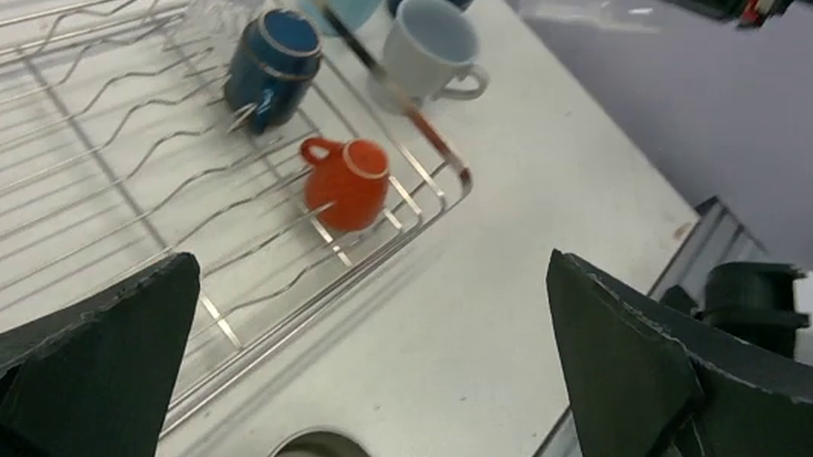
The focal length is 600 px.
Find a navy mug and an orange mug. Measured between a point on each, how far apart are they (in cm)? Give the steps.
Navy mug: at (275, 63), depth ≈ 44.2 cm
Orange mug: at (350, 175), depth ≈ 44.1 cm
Gap in the image plane ≈ 10.0 cm
Depth gap = 44.2 - 44.1 = 0.1 cm
Distance = √(gap in the image plane² + depth gap²) = √(10.0² + 0.1²) = 10.0 cm
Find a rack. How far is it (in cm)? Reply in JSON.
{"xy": [75, 149], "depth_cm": 43.8}
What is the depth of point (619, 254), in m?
0.656
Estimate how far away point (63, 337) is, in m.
0.092
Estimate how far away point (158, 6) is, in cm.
53.9
